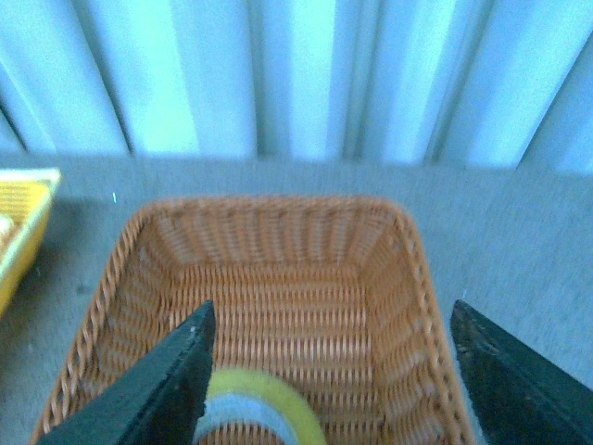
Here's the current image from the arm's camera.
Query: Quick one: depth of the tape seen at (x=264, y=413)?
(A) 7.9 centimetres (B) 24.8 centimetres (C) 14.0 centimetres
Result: B
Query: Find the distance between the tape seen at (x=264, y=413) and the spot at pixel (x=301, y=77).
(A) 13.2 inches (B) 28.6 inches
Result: A
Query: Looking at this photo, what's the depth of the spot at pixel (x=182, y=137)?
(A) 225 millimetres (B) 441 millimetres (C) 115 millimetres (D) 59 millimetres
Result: B
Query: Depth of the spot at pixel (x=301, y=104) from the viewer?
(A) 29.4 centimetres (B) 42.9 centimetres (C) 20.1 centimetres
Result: B
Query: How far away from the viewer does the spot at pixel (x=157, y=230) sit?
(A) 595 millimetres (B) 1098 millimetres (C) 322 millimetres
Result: C
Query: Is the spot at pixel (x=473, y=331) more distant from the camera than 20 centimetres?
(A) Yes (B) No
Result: B
